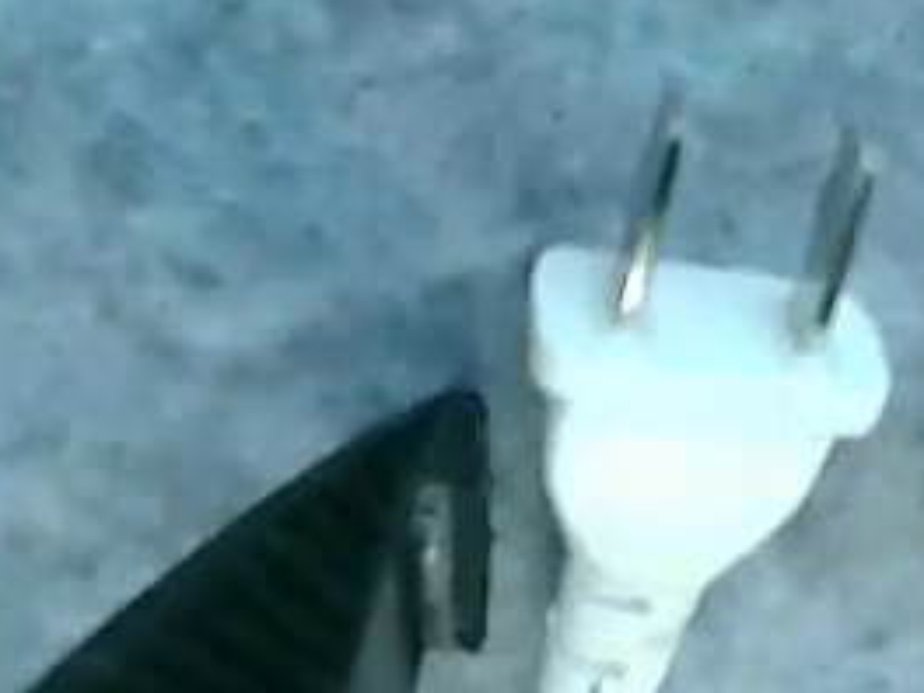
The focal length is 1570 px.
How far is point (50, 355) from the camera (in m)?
0.11
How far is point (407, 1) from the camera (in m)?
0.10
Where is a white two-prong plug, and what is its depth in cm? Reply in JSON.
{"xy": [701, 386], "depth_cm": 9.9}
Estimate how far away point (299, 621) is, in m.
0.10
